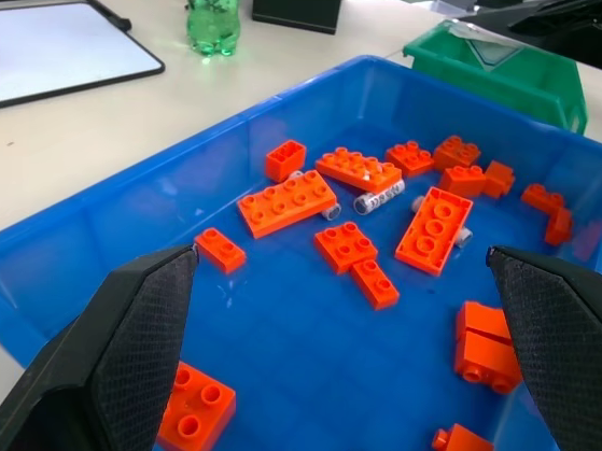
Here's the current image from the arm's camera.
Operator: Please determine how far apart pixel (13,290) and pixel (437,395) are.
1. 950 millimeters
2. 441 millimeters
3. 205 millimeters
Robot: 3.
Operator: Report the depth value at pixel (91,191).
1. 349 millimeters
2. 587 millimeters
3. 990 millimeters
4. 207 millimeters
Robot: 4.
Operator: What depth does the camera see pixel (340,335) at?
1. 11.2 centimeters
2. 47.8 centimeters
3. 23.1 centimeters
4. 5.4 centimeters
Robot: 3.
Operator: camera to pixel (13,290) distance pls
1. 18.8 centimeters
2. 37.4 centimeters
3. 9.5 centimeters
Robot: 1.
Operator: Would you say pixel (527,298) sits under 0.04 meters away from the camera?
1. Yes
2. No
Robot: 2.
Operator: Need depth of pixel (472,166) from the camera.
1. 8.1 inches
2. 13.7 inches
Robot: 2.
